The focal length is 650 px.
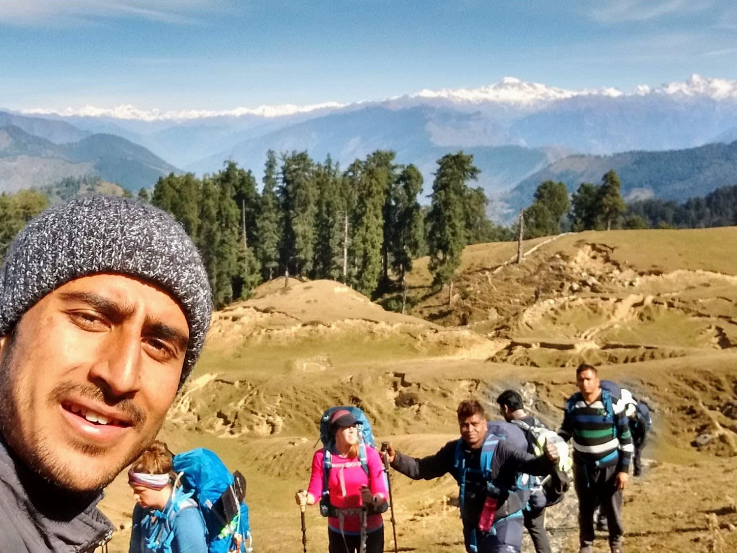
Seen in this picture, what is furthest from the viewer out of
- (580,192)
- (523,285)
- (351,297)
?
(580,192)

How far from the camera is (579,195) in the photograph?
265ft

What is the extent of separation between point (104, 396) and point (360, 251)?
51.3 m

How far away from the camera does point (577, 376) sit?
8.41 meters

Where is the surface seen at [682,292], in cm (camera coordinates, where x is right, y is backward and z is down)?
(1968, -4244, 102)

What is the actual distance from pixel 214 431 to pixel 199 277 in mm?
25294

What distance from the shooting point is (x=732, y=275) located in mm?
48810

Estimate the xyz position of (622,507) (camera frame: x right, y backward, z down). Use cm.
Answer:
(472, -1248, 430)

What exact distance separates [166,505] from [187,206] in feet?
154

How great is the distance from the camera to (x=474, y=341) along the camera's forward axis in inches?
1322

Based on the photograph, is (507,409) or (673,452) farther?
(673,452)

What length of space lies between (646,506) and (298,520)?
24.2 ft

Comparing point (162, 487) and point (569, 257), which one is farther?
point (569, 257)

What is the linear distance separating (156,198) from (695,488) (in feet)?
147

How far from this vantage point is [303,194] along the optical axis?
57.4 metres

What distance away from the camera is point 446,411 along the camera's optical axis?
81.3 ft

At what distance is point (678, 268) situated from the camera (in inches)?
1931

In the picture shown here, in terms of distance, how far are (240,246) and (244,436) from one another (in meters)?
31.3

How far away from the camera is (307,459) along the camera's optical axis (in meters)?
20.3

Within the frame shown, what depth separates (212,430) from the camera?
2590cm

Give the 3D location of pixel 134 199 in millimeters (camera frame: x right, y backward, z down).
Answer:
(-749, -2026, -246)

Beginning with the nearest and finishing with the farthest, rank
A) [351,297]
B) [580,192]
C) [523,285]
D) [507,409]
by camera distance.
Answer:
[507,409], [351,297], [523,285], [580,192]

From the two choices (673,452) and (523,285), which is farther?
(523,285)
